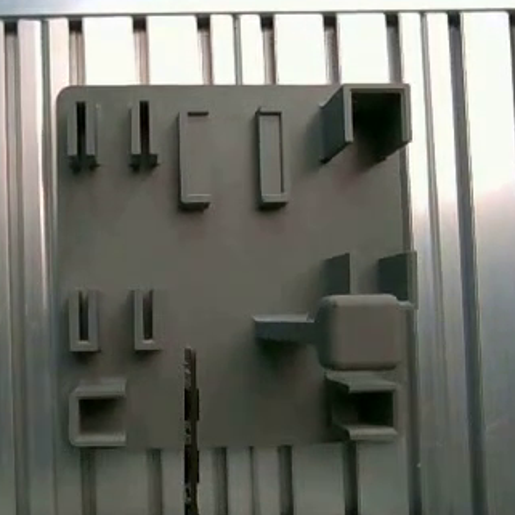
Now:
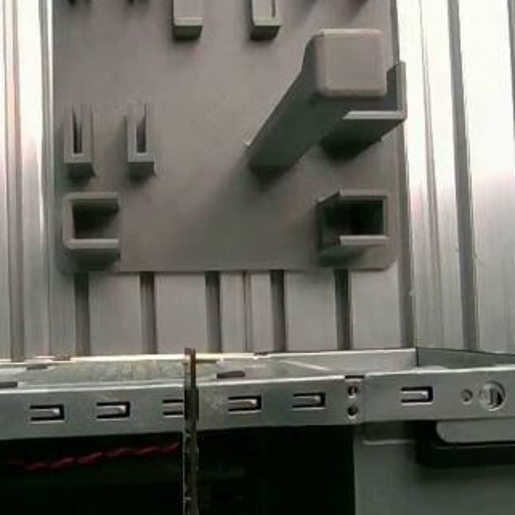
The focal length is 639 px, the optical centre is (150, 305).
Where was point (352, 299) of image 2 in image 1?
[359, 469]
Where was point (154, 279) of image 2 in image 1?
[161, 454]
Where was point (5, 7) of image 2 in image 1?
[10, 175]
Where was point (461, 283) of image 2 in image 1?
[469, 454]
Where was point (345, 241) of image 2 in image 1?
[354, 434]
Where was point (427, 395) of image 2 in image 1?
out of view
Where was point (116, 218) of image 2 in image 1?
[122, 404]
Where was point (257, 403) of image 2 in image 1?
out of view
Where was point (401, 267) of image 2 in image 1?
[410, 439]
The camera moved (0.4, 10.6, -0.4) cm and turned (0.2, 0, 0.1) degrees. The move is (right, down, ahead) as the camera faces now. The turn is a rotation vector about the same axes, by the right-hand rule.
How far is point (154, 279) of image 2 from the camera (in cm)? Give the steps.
Match in image 1: (161, 454)
Lens distortion: small
Corrected for the turn = (161, 454) rotated by (-0.2, 0, -0.1) degrees = (161, 456)
Shift in y = 456 - 279 = 177 px
Pixels from centre = 456 - 305 = 151 px
Depth = (focal length · move down - pixels from centre · move ahead) / shift = (639 · 10.6 - 151 · (-0.4)) / 177 = (6773.4 - (-60.4)) / 177 = 6833.8 / 177 = 38.6 cm
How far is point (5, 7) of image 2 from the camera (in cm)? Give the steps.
Match in image 1: (10, 175)
Lens distortion: small
Corrected for the turn = (10, 175) rotated by (-0.2, 0, -0.1) degrees = (10, 178)
Shift in y = 178 - 7 = 171 px
Pixels from centre = 178 - 305 = -127 px
Depth = (focal length · move down - pixels from centre · move ahead) / shift = (639 · 10.6 - (-127) · (-0.4)) / 171 = (6773.4 - 50.8) / 171 = 6722.6 / 171 = 39.3 cm
